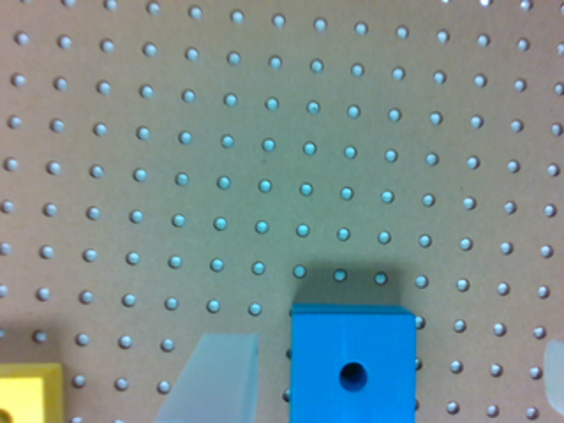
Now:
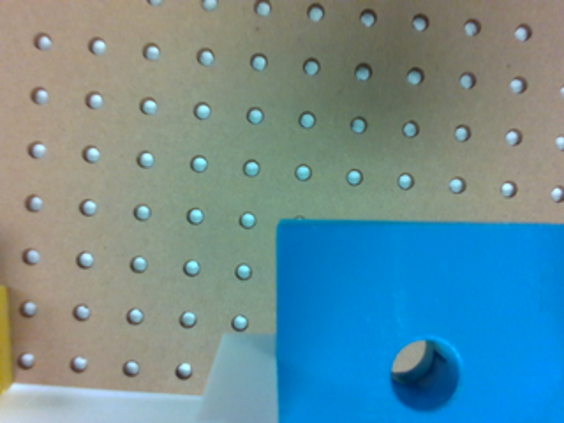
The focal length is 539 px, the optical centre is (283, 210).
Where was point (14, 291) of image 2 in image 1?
[68, 367]
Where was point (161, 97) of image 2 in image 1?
[187, 213]
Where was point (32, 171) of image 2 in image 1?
[84, 272]
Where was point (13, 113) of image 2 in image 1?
[70, 226]
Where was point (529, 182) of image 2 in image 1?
[480, 280]
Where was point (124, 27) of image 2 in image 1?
[159, 159]
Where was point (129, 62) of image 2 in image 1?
[162, 186]
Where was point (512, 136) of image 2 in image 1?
[465, 242]
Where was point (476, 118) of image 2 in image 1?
[436, 229]
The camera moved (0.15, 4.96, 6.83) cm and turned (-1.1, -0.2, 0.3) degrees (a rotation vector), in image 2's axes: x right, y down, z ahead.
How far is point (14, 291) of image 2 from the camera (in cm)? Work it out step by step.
Same point in image 1: (68, 367)
Lens distortion: small
Corrected for the turn = (68, 367) rotated by (1.1, 0.2, -0.3) degrees = (72, 357)
Parallax in y = 357 - 291 = 66 px
Pixels from centre = 357 - 210 = 147 px
Depth = (focal length × move down - pixels from centre × move ahead) / parallax = (539 × 4.96 - 147 × 6.83) / 66 = (2673.44 - 1004.01) / 66 = 1669.43 / 66 = 25.3 cm
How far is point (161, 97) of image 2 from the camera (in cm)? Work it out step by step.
Same point in image 1: (187, 213)
Lens distortion: small
Corrected for the turn = (187, 213) rotated by (1.1, 0.2, -0.3) degrees = (189, 203)
Parallax in y = 203 - 97 = 106 px
Pixels from centre = 203 - 210 = -7 px
Depth = (focal length × move down - pixels from centre × move ahead) / parallax = (539 × 4.96 - (-7) × 6.83) / 106 = (2673.44 - (-47.81)) / 106 = 2721.25 / 106 = 25.7 cm
